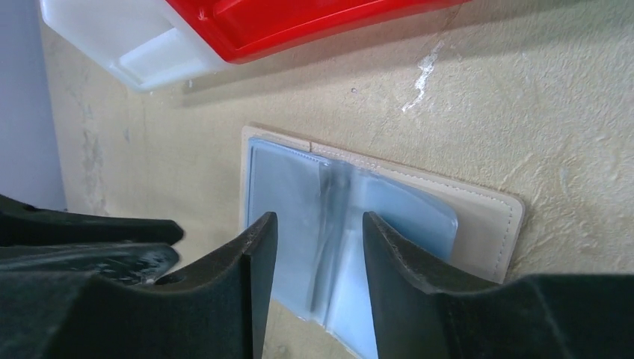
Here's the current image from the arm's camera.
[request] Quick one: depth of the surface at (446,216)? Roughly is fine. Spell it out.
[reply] five inches
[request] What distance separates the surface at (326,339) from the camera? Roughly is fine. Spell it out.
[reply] eight inches
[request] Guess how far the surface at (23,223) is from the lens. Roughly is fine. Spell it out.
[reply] seven inches
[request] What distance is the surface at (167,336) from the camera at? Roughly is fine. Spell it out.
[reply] two inches
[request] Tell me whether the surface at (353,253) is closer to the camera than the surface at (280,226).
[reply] yes
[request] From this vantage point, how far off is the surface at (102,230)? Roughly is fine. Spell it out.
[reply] seven inches
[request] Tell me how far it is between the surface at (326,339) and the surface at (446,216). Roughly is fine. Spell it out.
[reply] four inches
